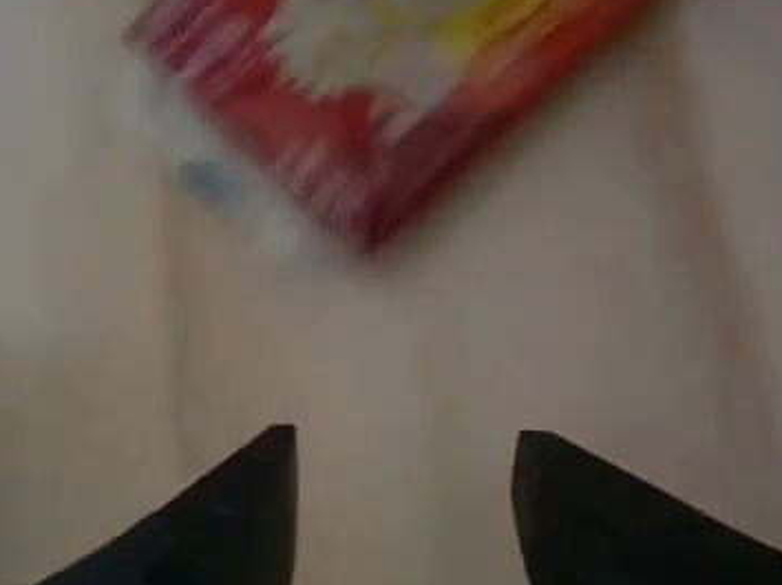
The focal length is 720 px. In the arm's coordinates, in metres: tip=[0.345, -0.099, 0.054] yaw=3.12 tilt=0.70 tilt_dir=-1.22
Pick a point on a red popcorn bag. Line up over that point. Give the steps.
Red popcorn bag: at (350, 54)
Spot straight below the gripper: (477, 496)
Offset right in the image: about -0.023 m
Offset up in the image: about 0.114 m
Image right, in the arm's axes = (cos(yaw), sin(yaw)) = (cos(3.12), sin(3.12)) = (-1.000, 0.022)
Image up, in the arm's axes = (-sin(yaw), cos(yaw)) = (-0.022, -1.000)
Move = offset right * image right + offset up * image up = -0.023 * (-1.000, 0.022) + 0.114 * (-0.022, -1.000) = (0.020, -0.115) m
Goal = tip + move = (0.345, -0.099) + (0.020, -0.115) = (0.365, -0.214) m
Distance to move = sqrt(0.020^2 + (-0.115)^2) = 0.117 m
Lined up before the move (within 0.02 m)? 0.117 >= 0.02, so no
